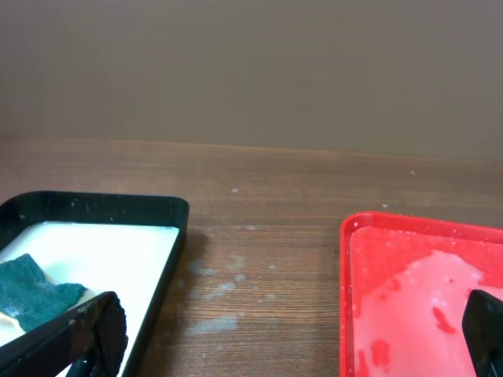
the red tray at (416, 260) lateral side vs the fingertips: right
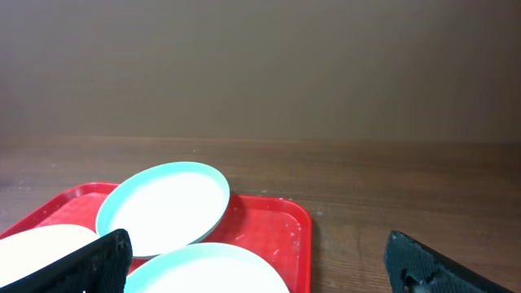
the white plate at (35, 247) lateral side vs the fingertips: left
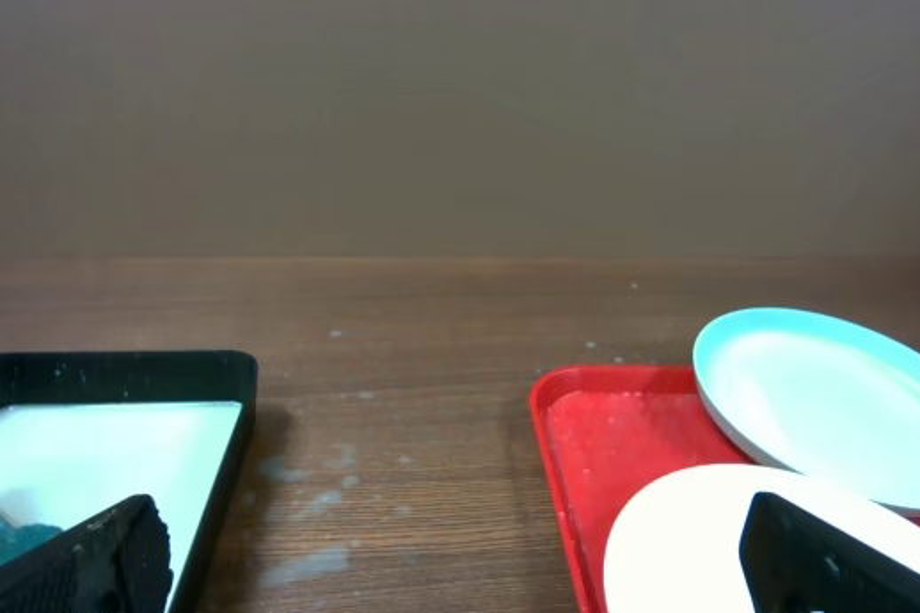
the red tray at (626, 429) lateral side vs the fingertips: right
